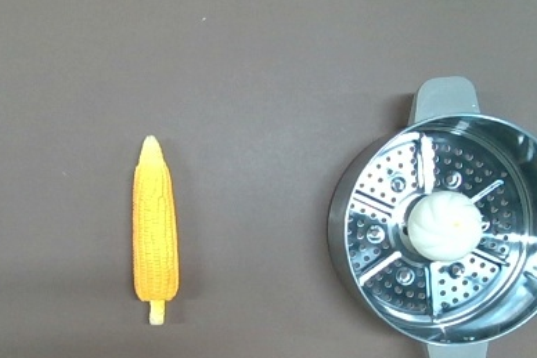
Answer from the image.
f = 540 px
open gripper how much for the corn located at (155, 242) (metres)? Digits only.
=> 0.047
